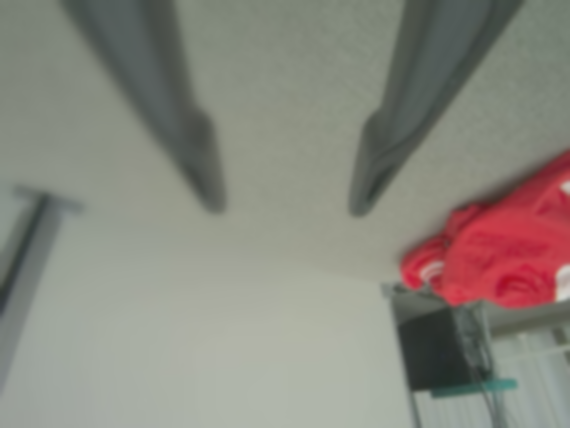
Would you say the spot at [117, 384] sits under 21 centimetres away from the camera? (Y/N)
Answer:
N
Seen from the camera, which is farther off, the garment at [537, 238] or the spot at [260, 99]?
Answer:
The garment at [537, 238].
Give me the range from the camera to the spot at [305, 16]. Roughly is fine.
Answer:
The camera is 18 centimetres from the spot at [305, 16].
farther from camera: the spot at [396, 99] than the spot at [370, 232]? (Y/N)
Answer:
N
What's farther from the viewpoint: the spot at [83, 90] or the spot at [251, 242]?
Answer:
The farther one is the spot at [251, 242].
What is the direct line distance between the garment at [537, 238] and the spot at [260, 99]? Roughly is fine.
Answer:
Best guess: 32 centimetres.
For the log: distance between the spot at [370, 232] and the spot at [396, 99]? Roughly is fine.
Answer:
I get 34 centimetres.
